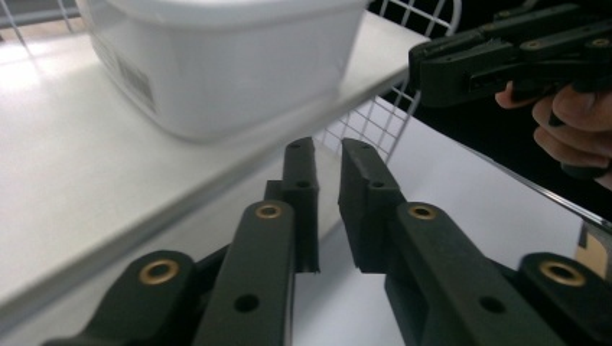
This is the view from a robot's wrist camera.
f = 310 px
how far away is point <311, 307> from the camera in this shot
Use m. Estimated at 0.302m.
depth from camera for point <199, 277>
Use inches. 2.5in, roughly.
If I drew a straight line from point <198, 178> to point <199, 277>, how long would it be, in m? 0.092m or so.
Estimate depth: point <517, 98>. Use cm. 19.2cm or so.
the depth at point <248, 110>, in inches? The depth is 6.4in.
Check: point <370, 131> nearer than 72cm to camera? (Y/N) Y
